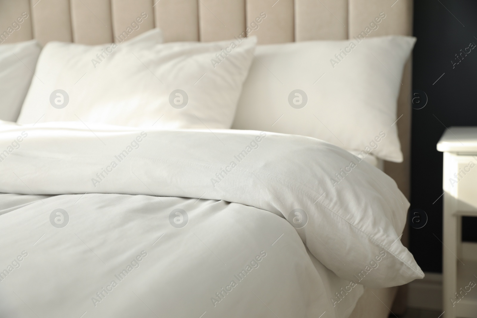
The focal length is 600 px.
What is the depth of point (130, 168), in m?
1.248
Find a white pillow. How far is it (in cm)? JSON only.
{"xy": [140, 85], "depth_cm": 177.1}
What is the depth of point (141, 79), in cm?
178.3
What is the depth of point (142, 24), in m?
2.280
